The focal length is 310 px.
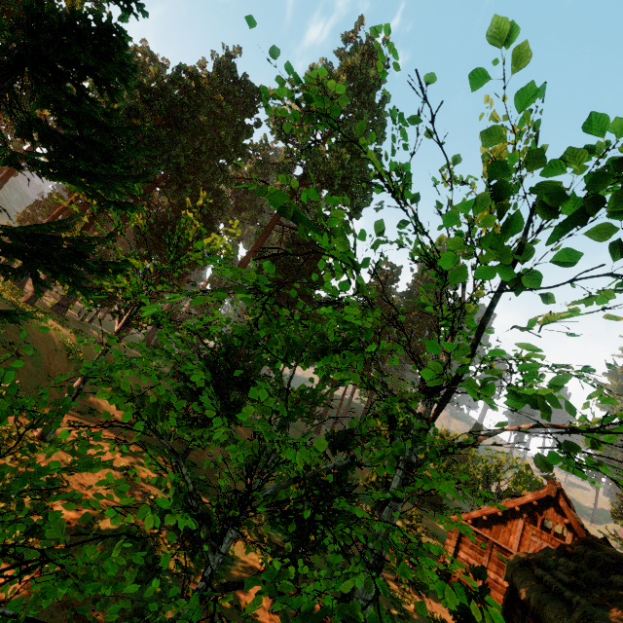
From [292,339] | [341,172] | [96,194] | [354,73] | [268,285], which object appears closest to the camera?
[268,285]

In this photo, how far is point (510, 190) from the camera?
3.94 metres

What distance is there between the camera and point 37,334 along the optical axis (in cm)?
1878

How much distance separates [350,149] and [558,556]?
38781 mm

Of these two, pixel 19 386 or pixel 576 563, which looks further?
pixel 19 386

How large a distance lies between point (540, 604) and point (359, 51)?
177 ft

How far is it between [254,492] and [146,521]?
1418 mm

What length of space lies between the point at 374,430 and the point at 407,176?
15.4 ft

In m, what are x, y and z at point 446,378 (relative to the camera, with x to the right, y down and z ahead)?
(3.09, 1.53, 7.13)

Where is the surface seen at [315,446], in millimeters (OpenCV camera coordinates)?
(39, 1207, 2789)

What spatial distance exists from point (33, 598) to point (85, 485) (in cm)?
1188

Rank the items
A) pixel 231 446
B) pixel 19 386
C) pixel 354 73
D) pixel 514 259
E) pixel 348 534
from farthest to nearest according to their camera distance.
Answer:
pixel 354 73, pixel 19 386, pixel 514 259, pixel 231 446, pixel 348 534

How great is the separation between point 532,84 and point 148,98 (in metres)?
31.3

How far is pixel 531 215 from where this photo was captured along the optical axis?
12.0 ft

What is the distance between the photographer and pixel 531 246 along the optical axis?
421 centimetres

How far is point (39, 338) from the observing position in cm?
1870

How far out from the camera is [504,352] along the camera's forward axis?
12.4 ft

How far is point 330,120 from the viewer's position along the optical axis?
204 inches

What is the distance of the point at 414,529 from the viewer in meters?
17.2

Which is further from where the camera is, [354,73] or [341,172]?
[354,73]

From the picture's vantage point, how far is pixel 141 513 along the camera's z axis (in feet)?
12.1

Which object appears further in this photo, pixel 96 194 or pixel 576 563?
pixel 576 563

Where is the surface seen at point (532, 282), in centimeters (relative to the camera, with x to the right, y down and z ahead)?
(306, -40, 430)
